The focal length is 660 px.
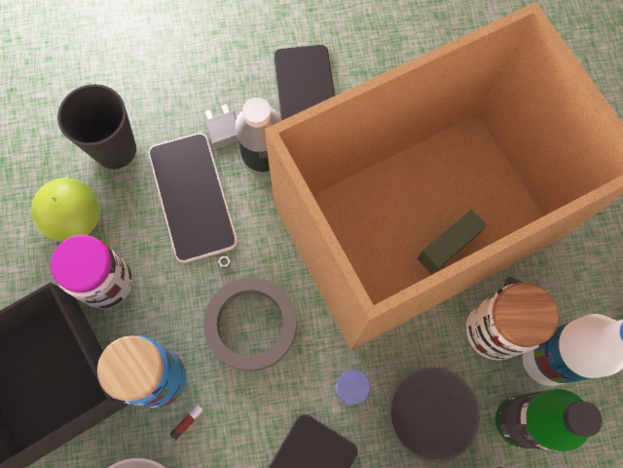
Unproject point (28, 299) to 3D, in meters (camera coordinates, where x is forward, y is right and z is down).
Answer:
(0.708, -0.305, 0.071)

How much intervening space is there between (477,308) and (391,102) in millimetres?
252

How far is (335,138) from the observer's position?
68.9 cm

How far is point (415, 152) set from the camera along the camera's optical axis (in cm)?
83.8

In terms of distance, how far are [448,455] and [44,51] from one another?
0.72 meters

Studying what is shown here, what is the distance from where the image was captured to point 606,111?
61.6cm

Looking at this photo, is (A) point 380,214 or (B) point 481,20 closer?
(A) point 380,214

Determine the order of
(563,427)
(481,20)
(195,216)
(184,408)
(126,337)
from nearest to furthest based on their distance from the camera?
(563,427)
(126,337)
(184,408)
(195,216)
(481,20)

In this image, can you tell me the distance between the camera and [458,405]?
2.440 feet

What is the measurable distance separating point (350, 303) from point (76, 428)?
1.086 ft

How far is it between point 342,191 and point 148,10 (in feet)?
1.22

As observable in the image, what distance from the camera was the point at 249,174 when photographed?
83.0cm

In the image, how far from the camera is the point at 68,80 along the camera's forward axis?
0.86 m

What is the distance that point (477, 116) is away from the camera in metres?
0.85

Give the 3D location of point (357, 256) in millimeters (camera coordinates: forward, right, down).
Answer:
(798, 56, 28)

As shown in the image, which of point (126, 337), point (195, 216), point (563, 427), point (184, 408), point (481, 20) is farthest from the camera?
point (481, 20)

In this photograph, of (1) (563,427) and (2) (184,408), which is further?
(2) (184,408)

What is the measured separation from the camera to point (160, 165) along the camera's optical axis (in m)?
0.82

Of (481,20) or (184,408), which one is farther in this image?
(481,20)

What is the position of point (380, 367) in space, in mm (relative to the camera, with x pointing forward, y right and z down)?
(763, 80, 154)

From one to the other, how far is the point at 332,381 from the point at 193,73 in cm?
43.8

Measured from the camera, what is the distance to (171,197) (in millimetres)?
811

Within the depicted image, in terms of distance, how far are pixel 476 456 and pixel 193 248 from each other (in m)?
0.41
